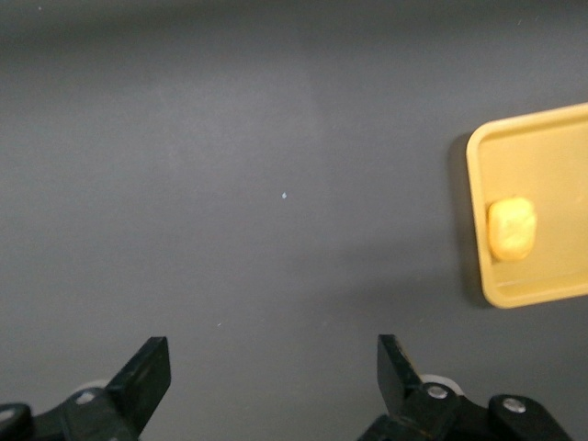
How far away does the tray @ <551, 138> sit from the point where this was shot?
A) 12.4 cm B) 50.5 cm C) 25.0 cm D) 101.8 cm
B
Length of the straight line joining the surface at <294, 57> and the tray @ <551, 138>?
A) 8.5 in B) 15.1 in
B
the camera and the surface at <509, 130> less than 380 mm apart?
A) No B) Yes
A
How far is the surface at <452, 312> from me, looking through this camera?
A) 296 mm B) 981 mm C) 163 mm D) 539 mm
D
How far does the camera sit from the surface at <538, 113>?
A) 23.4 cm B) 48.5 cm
B
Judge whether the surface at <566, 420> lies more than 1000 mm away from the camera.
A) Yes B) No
B
